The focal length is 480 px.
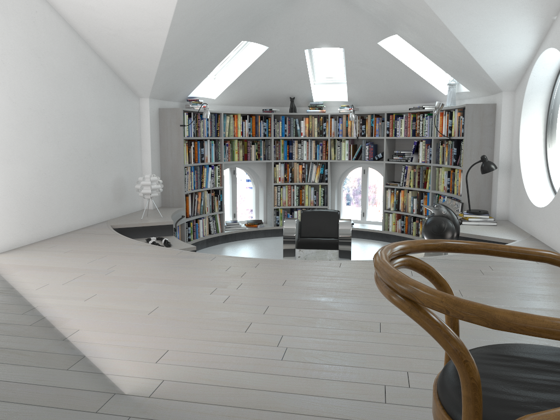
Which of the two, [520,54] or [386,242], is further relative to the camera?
[386,242]

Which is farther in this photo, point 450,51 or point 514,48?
point 450,51

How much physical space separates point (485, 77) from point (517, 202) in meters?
1.43

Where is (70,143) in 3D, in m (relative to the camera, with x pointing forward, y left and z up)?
(4.96, 2.15, 0.53)

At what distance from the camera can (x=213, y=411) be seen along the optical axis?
67.4 inches

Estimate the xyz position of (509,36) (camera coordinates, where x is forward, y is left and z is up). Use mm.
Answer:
(4552, -2160, 1489)

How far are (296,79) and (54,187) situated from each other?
4167 mm

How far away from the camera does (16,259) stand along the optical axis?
3.85 m

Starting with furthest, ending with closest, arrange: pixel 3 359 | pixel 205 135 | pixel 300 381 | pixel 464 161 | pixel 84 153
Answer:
pixel 205 135
pixel 464 161
pixel 84 153
pixel 3 359
pixel 300 381

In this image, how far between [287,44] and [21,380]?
5.84 m

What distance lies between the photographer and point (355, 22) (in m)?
6.34

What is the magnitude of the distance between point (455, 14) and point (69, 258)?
153 inches

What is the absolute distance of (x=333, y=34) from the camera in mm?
6712

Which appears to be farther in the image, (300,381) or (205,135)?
(205,135)

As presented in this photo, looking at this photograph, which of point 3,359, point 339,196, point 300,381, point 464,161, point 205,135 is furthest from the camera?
point 339,196

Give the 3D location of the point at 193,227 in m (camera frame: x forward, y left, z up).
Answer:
(7.07, 1.26, -0.47)

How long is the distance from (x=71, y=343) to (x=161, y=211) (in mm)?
4154

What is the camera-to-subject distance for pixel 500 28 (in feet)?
14.6

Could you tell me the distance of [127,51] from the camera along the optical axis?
5.31 meters

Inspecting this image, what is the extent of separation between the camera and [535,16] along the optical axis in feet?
13.9

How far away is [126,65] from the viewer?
5610 mm

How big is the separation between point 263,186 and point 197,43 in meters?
3.21

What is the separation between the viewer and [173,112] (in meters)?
6.60
